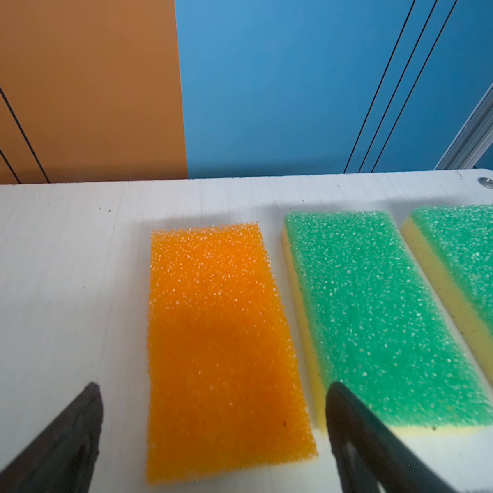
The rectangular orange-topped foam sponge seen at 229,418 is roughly 2.6 inches across.
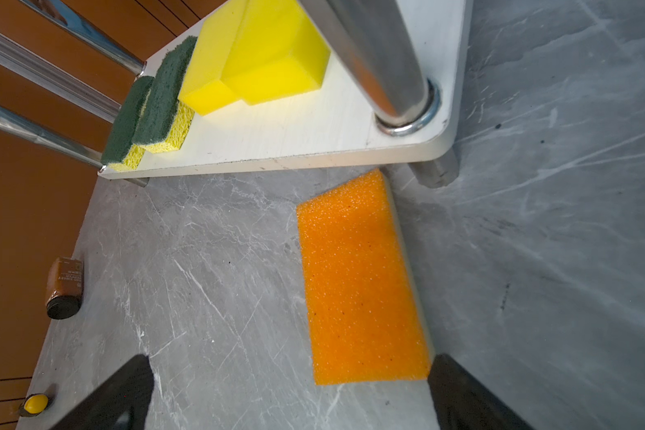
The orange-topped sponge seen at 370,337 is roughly 2.7 inches across.
